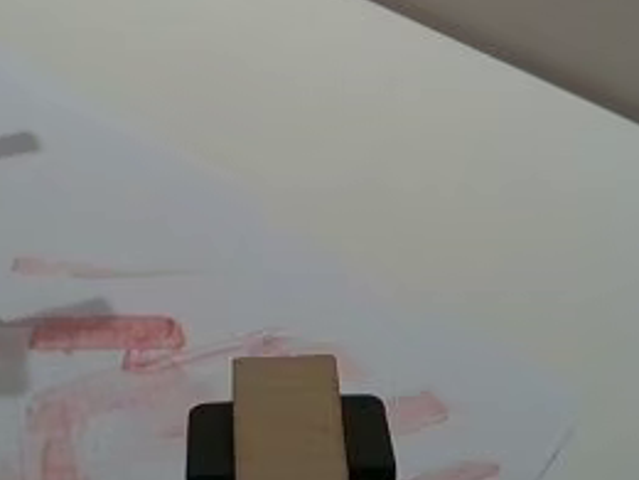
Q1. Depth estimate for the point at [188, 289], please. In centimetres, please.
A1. It's roughly 28.4 cm from the lens.

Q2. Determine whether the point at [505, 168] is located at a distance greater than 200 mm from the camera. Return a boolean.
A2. true

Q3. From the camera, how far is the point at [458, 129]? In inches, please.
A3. Close to 14.5 in.

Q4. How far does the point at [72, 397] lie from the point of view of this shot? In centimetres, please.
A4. I'd say 25.0 cm.

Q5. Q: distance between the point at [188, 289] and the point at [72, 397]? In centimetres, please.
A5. Best guess: 5.0 cm.

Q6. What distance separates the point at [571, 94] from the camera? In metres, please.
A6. 0.399 m or so.

